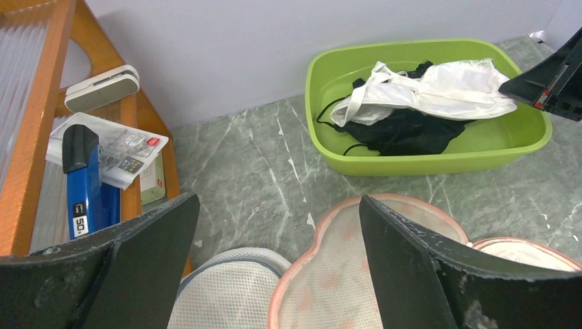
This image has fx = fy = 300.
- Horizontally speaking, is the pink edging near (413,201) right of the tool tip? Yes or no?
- Yes.
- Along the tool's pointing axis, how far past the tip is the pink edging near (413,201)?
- The axial distance from the jaws to the pink edging near (413,201) is 164mm.
